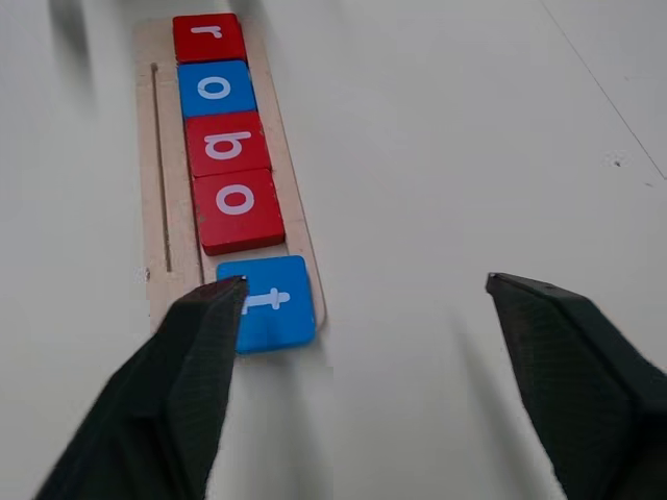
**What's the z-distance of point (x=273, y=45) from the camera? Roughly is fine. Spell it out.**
eight inches

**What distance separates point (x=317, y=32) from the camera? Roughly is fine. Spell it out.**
eight inches

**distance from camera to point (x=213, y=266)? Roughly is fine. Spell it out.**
six inches

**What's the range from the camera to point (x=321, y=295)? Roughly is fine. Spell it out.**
six inches

